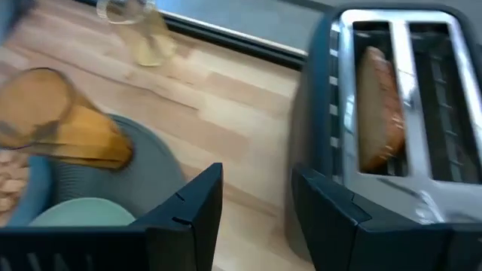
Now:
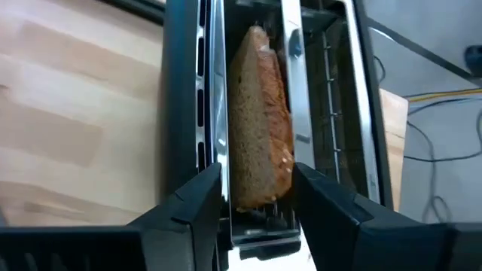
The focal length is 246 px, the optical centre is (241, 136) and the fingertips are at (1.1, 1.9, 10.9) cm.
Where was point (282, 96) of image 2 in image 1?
[393, 85]
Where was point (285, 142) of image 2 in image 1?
[396, 111]
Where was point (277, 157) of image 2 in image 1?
[388, 117]
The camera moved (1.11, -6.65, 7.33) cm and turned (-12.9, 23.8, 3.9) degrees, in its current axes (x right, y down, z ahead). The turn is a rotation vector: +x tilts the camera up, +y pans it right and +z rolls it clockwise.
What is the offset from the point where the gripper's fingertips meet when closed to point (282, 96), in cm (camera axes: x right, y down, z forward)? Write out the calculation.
Same point in image 1: (393, 85)
Lens distortion: small
With the camera's turn undone = (393, 85) rotated by (12.9, -23.8, -3.9) degrees = (276, 29)
Shift in y = 29 - 96 = -67 px
Pixels from centre = 29 - 136 = -107 px
Depth = (focal length * move down - pixels from centre * move ahead) / shift = (246 * (-6.65) - (-107) * 7.33) / (-67) = (-1635.9 - (-784.31)) / (-67) = -851.59 / (-67) = 12.7 cm
Right of the camera = (x - centre x) * depth / focal length = (282 - 241) * 12.7 / 246 = 2.1 cm
Down from the camera = (y - centre y) * depth / focal length = (96 - 136) * 12.7 / 246 = -2.1 cm
Offset = (right, down, depth) - fingertips = (2.1, -2.1, 12.7) - (1.1, 1.9, 10.9) = (1.0, -4.0, 1.8) cm
Is that point where the fingertips would close? no
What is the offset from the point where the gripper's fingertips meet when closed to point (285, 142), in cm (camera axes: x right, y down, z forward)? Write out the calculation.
Same point in image 1: (396, 111)
Lens distortion: small
With the camera's turn undone = (396, 111) rotated by (12.9, -23.8, -3.9) degrees = (278, 54)
Shift in y = 54 - 142 = -88 px
Pixels from centre = 54 - 136 = -82 px
Depth = (focal length * move down - pixels from centre * move ahead) / shift = (246 * (-6.65) - (-82) * 7.33) / (-88) = (-1635.9 - (-601.06)) / (-88) = -1034.84 / (-88) = 11.8 cm
Right of the camera = (x - centre x) * depth / focal length = (285 - 241) * 11.8 / 246 = 2.1 cm
Down from the camera = (y - centre y) * depth / focal length = (142 - 136) * 11.8 / 246 = 0.3 cm
Offset = (right, down, depth) - fingertips = (2.1, 0.3, 11.8) - (1.1, 1.9, 10.9) = (1.0, -1.6, 0.9) cm
Is that point where the fingertips would close? maybe
